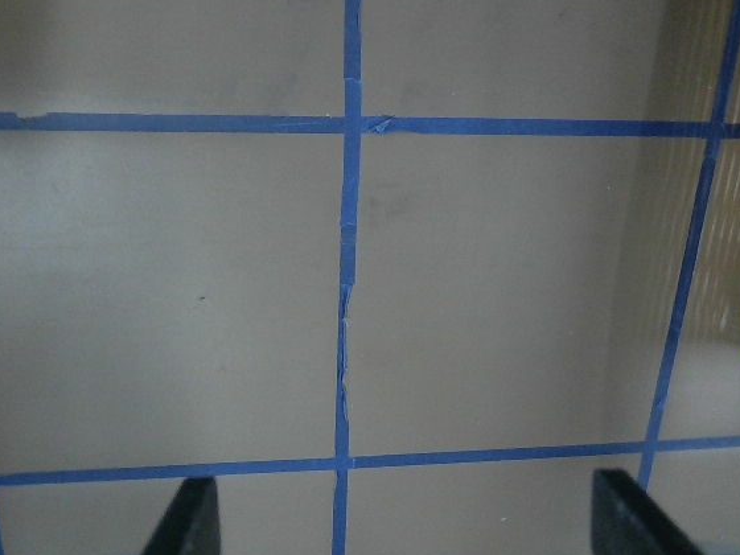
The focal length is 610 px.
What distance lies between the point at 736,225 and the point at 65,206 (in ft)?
1.438

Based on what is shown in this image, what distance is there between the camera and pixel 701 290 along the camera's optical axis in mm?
440

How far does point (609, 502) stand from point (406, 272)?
0.274 metres

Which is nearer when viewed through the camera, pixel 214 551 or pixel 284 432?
pixel 214 551

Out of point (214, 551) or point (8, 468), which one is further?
point (8, 468)

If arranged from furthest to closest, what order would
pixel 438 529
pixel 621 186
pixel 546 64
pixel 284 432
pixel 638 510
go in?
pixel 438 529, pixel 284 432, pixel 621 186, pixel 546 64, pixel 638 510

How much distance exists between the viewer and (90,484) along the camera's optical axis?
42.3 cm

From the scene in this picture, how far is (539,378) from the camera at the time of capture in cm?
44.6

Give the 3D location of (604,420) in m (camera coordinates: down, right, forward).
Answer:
(0.108, 0.176, 0.466)

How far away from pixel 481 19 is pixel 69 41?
0.763 ft

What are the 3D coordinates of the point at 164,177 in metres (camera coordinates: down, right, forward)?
(-0.059, -0.122, 0.361)

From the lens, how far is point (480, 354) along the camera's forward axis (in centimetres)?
43.3

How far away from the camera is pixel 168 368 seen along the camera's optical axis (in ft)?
1.320

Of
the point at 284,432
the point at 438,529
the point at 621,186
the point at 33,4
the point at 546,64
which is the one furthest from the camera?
the point at 438,529

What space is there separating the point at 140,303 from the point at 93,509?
162 millimetres

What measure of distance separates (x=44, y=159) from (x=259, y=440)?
0.751ft

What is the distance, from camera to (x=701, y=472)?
19.56 inches

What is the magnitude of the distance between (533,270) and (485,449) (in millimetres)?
142

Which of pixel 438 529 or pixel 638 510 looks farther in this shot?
pixel 438 529

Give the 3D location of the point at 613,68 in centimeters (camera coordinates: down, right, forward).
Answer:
(-12.9, 15.0, 37.8)

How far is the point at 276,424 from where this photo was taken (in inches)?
16.86

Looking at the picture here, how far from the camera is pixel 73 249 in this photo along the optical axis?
1.206 feet

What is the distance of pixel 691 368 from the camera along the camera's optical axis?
18.16 inches
